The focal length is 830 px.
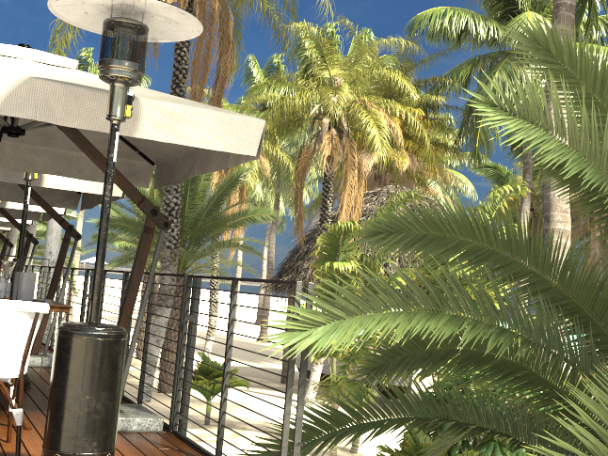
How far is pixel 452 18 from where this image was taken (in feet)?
91.5

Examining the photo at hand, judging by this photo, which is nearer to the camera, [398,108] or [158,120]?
[158,120]

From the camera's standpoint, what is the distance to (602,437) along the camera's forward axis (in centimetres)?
261

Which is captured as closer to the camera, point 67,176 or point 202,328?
point 67,176

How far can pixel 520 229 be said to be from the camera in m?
4.79

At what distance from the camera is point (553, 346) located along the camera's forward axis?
3.94 m

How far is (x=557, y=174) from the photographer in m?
5.80

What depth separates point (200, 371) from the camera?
16405mm

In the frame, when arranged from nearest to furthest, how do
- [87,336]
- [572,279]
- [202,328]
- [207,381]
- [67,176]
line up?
[87,336]
[572,279]
[67,176]
[207,381]
[202,328]

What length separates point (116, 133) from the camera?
12.5 ft

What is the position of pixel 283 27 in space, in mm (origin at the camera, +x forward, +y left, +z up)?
(20472, 495, 4927)

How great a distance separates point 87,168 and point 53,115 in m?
2.45

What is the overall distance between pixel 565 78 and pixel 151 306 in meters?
3.31

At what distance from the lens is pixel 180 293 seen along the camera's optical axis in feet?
67.1

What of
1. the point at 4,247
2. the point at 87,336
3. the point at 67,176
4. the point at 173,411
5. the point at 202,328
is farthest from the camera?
the point at 202,328

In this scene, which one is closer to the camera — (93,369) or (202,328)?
(93,369)

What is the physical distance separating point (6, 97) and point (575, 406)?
9.72 ft

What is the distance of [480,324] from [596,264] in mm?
1199

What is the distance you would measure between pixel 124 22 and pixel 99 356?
58.6 inches

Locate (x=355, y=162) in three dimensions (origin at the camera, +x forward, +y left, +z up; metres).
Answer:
(21.49, -1.33, 1.70)

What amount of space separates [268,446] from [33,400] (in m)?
2.46

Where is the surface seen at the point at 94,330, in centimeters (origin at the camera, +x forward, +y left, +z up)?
(362, 90, -44)

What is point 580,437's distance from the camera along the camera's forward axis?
2.50 metres
